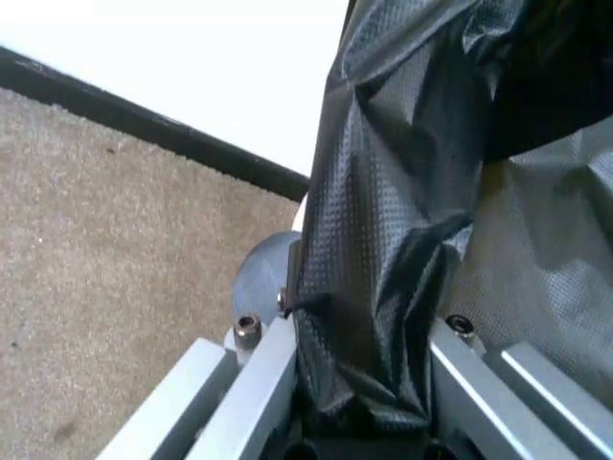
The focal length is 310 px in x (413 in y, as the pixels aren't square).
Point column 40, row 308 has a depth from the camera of 35.6 cm.
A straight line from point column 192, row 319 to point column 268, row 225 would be 17.5 cm long.
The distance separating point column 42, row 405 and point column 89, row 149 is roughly 25.4 cm.
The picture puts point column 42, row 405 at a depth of 33.1 cm.
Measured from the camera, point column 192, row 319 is 43.3 cm away.
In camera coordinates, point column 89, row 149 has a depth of 43.8 cm.
